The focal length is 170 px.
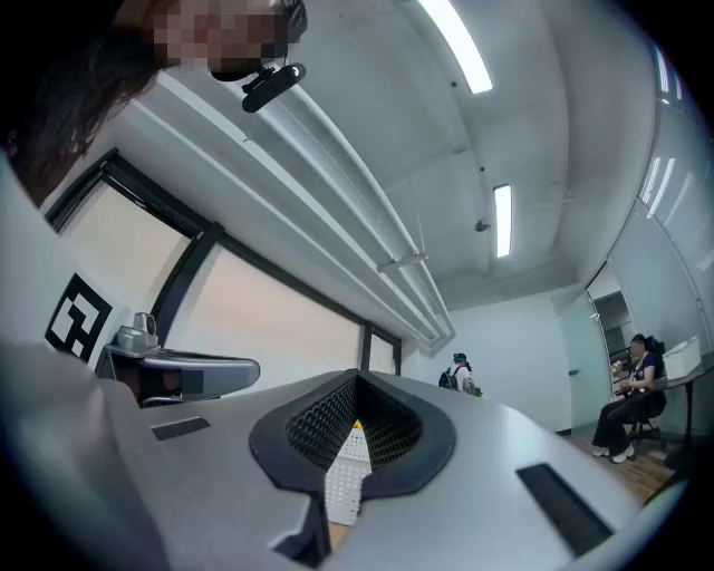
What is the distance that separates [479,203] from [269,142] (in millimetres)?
2504

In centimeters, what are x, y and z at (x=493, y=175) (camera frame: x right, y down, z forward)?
(178.8, -145.5, 162.7)

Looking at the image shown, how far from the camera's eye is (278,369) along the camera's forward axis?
3.392 ft

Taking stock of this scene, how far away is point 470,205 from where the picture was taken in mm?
1988

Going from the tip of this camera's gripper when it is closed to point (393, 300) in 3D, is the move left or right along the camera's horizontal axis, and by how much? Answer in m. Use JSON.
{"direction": "right", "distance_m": 0.411}

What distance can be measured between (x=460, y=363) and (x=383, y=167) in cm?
276.9

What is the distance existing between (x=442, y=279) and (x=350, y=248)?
9.889ft

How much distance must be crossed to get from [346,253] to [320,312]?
575 mm

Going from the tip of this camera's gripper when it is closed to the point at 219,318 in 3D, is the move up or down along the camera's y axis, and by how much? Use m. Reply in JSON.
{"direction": "down", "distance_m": 0.135}

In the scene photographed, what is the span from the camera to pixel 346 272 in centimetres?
133.2

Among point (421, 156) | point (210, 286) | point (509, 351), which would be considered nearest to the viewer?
point (210, 286)

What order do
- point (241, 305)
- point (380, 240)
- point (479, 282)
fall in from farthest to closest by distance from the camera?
point (479, 282) → point (380, 240) → point (241, 305)

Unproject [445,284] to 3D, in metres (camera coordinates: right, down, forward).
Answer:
(1.939, -0.018, 3.483)

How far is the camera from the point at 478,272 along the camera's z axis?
10.234ft

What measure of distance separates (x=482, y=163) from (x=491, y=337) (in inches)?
106.87

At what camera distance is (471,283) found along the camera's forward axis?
3119 mm

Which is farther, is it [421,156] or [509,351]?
[509,351]

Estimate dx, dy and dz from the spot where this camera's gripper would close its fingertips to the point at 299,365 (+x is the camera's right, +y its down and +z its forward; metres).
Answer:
(-0.441, 0.556, 1.076)

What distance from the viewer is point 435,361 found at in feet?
9.49

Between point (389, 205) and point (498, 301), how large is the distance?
307.3cm

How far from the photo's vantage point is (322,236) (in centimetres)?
116.3

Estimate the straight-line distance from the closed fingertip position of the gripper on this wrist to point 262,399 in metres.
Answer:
0.06

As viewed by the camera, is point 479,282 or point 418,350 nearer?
point 418,350

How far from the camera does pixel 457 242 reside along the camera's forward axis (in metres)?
2.60

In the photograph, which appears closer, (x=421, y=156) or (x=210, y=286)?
(x=210, y=286)

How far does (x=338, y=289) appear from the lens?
1.35 meters

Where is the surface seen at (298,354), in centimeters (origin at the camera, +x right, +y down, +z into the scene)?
(-45.5, 52.3, 119.7)
